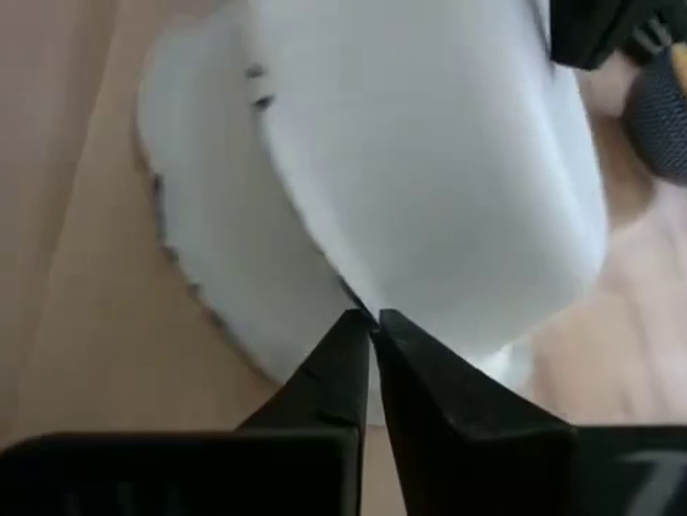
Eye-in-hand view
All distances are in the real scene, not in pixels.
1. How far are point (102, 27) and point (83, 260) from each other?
7.5 centimeters
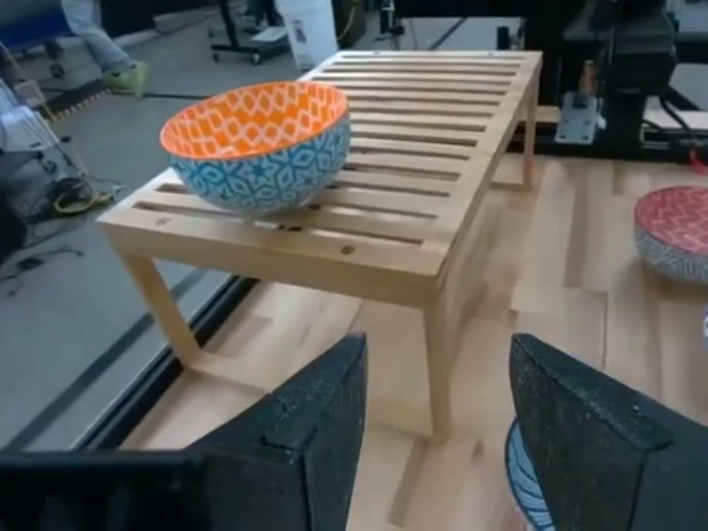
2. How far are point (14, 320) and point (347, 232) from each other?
208.6 centimeters
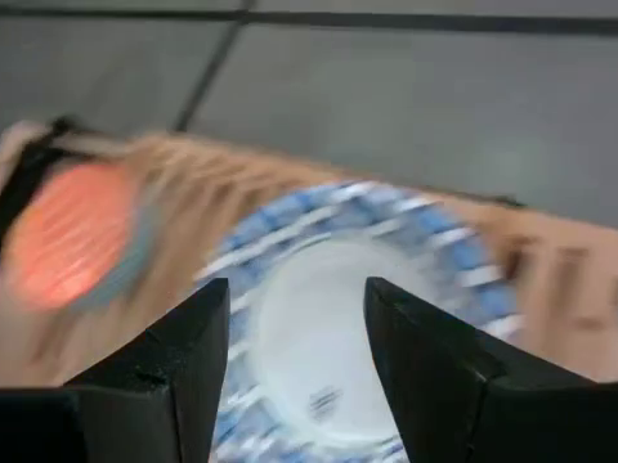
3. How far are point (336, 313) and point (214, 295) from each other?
20.9 centimeters
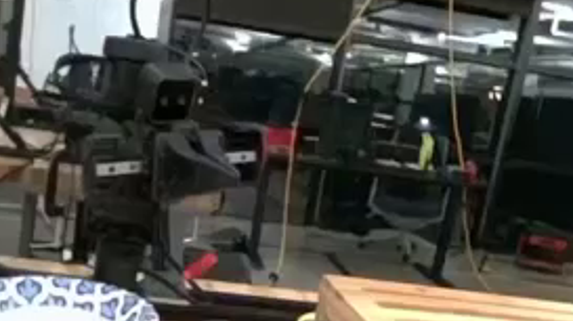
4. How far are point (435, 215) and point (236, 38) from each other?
185.1 centimeters
